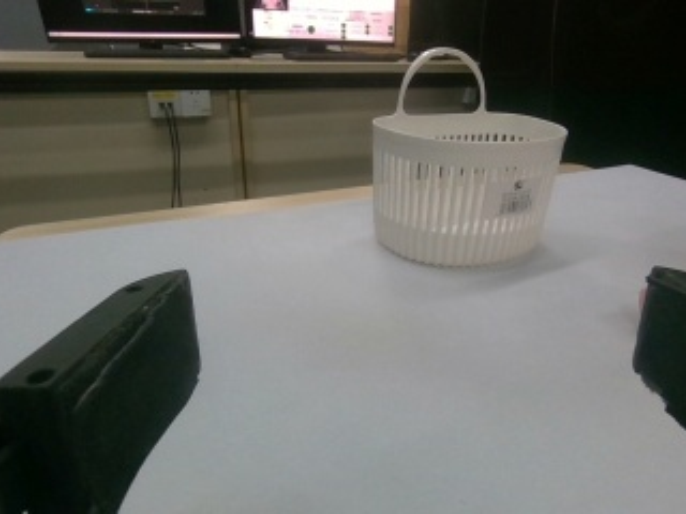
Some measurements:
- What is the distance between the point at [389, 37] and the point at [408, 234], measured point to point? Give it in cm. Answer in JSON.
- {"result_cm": 175.3}
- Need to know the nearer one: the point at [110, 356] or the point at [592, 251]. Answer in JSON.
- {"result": "point at [110, 356]"}
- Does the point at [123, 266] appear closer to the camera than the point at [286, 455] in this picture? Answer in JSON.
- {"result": false}
